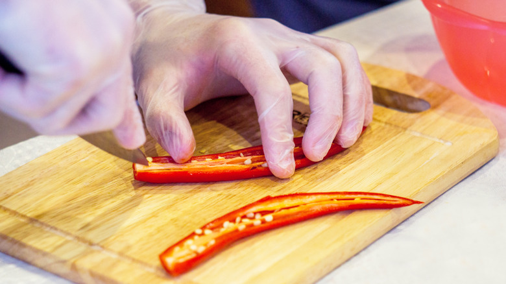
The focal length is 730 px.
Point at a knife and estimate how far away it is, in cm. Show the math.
Position in the image: (115, 146)
Endpoints: (80, 135), (148, 163)
Apparent size = sqrt((148 - 80)**2 + (163 - 135)**2) = 74 px
Physical size ~ 3.6 cm
Depth = focal length * physical size / apparent size = 730 * 3.6 / 74 = 35.5 cm
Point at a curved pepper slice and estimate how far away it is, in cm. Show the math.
Position in the image: (266, 221)
Endpoints: (159, 256), (420, 201)
Apparent size = sqrt((420 - 159)**2 + (256 - 201)**2) = 267 px
Physical size ~ 12.4 cm
Depth = focal length * physical size / apparent size = 730 * 12.4 / 267 = 33.9 cm
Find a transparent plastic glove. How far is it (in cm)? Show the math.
Position in the image: (252, 69)
Endpoints: (133, 57), (370, 106)
Apparent size = sqrt((370 - 133)**2 + (106 - 57)**2) = 242 px
Physical size ~ 13.3 cm
Depth = focal length * physical size / apparent size = 730 * 13.3 / 242 = 40.1 cm
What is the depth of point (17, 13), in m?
0.281
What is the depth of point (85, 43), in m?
0.283
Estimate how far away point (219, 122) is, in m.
0.432
